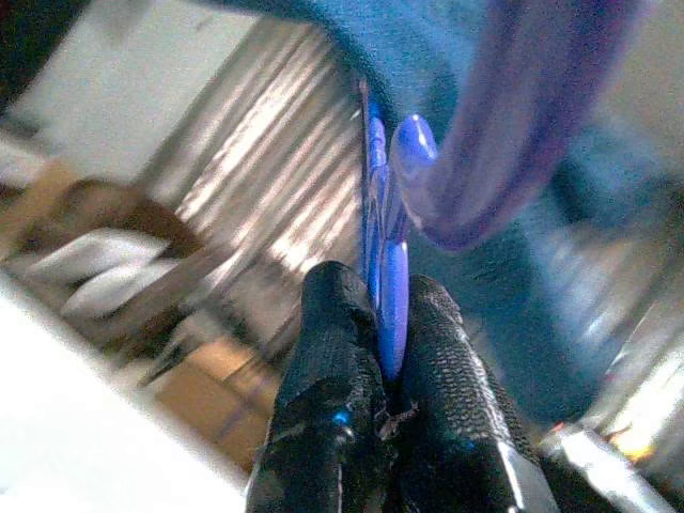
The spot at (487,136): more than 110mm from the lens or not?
No.
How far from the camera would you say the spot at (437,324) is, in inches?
2.7
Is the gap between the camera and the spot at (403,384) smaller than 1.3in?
No.
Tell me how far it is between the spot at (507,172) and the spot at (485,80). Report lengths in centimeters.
1.3
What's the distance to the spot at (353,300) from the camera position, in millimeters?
75
